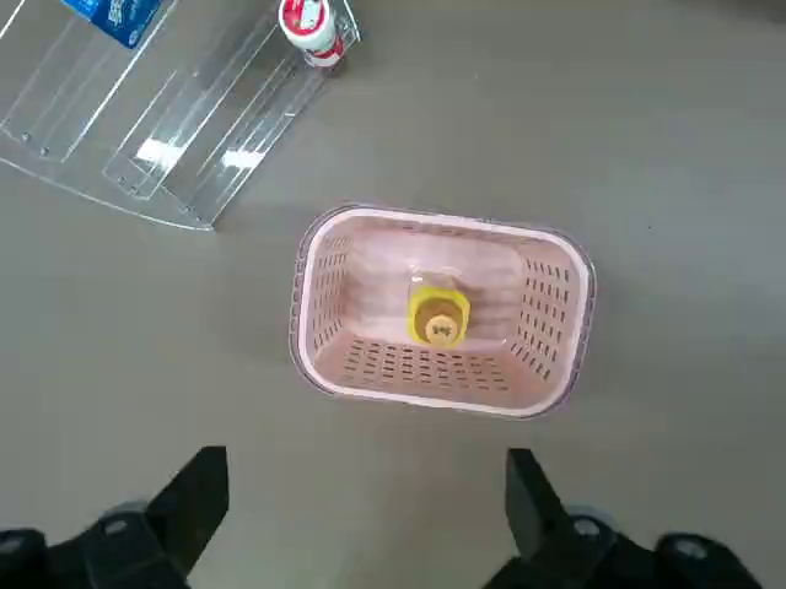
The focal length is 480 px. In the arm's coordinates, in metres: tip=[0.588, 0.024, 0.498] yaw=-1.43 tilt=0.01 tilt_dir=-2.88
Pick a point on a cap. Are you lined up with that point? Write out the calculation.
Cap: pixel (439, 322)
Where the gripper would land: (394, 288)
Error right in the picture ~ 0.044 m
Error up in the picture ~ -0.006 m
Picture right, in the arm's axes = (cos(yaw), sin(yaw)) = (cos(-1.43), sin(-1.43)) = (0.140, -0.990)
Picture up, in the arm's axes = (-sin(yaw), cos(yaw)) = (0.990, 0.140)
Move = error right * picture right + error up * picture up = 0.044 * (0.140, -0.990) + (-0.006) * (0.990, 0.140) = (0.000, -0.044) m
Target = tip + move = (0.588, 0.024) + (0.000, -0.044) = (0.588, -0.020) m
Distance to move = sqrt(0.000**2 + (-0.044)**2) = 0.044 m
Lined up (within 0.02 m)? 0.044 >= 0.02, so no
